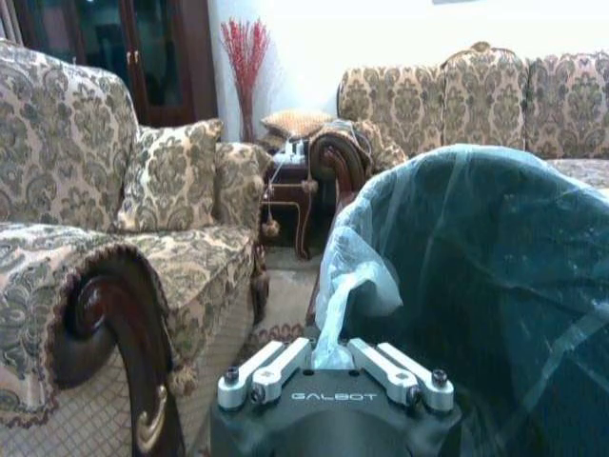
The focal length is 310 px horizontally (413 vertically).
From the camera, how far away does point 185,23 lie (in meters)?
2.341

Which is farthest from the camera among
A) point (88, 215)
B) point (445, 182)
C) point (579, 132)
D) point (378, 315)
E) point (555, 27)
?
point (555, 27)

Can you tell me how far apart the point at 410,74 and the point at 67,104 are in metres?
2.017

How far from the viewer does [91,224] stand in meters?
1.213

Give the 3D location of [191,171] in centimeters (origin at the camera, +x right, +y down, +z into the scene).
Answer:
(-49.4, -18.5, 131.7)

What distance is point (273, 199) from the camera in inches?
80.89

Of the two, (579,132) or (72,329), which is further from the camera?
(579,132)

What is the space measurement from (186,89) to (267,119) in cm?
69.7

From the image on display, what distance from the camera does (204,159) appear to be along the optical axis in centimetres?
133.9

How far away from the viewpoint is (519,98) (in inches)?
82.17

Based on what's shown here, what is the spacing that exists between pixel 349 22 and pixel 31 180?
2.214 m

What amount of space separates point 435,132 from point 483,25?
0.747 metres

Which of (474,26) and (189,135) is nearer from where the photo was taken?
(189,135)

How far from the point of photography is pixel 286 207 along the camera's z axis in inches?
81.28

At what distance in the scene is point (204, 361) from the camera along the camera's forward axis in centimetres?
105.5

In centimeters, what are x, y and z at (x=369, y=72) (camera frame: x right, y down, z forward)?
(45.4, -86.1, 226.1)

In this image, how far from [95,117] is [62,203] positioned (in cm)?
34.3

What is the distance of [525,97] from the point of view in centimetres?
208.7

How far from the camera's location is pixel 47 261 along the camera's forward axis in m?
0.556

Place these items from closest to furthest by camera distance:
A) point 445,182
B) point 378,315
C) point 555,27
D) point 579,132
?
point 378,315
point 445,182
point 579,132
point 555,27

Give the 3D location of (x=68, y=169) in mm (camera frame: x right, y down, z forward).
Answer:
(-905, -169, 1162)

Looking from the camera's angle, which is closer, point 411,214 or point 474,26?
point 411,214

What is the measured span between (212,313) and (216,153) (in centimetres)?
64.3
